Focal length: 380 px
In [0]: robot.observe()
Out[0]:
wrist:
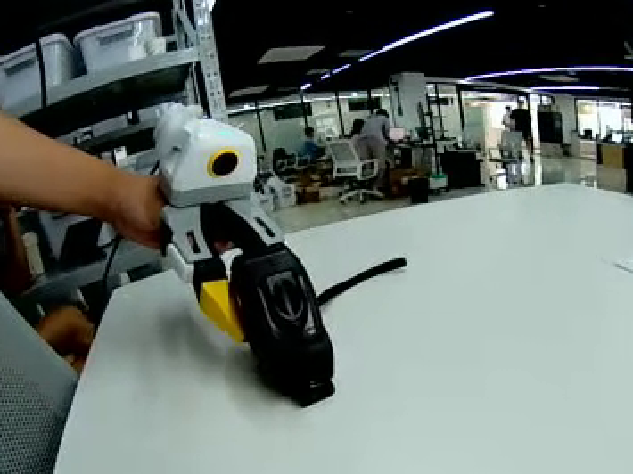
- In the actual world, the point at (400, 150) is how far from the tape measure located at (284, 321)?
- 197.2 in
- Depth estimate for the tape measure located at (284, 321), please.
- 8.6 in
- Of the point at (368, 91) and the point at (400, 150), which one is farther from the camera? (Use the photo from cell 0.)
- the point at (368, 91)
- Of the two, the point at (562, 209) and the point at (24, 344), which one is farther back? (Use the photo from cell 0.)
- the point at (562, 209)
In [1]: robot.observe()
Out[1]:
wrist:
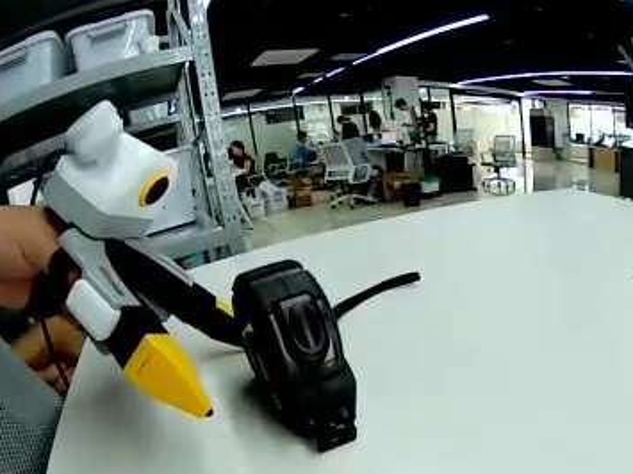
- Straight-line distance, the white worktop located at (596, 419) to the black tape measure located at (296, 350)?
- 7.0 in
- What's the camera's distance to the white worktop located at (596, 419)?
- 6.0 in
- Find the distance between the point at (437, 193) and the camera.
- 178.3 in
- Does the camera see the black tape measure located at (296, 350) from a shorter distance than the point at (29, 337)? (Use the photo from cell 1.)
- yep
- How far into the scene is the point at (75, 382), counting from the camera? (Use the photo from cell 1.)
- 11.0 in
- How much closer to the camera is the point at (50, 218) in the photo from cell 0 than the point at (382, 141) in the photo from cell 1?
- 163.6 in
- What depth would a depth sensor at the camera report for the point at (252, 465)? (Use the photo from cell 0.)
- 6.6 in
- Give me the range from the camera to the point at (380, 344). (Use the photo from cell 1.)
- 10.7 in
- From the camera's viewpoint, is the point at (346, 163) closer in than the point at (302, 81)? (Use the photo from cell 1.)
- yep
